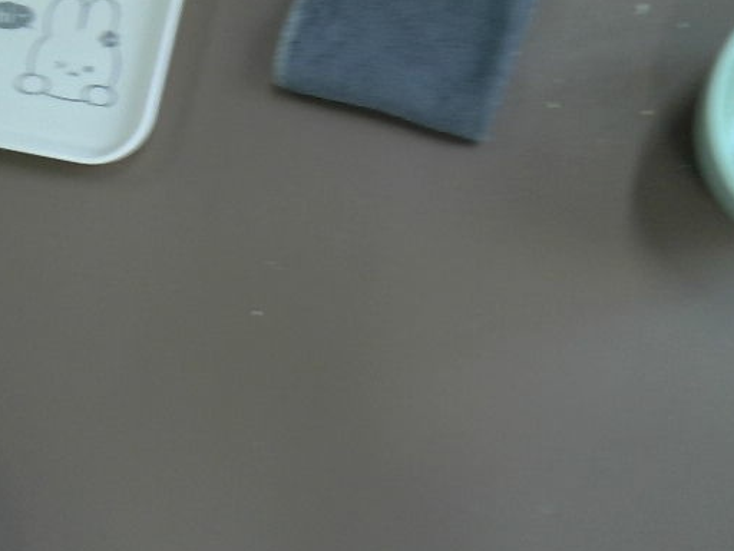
Report the depth value at the spot at pixel <495, 469>. (in inches) Just the number.
14.0
Report the depth value at the spot at pixel <426, 398>. (in inches) Just the number.
14.2
Report the depth value at the spot at pixel <351, 13>. (in inches) Just the number.
14.4
Report the depth value at the spot at pixel <80, 385>. (in inches) Just the number.
14.5
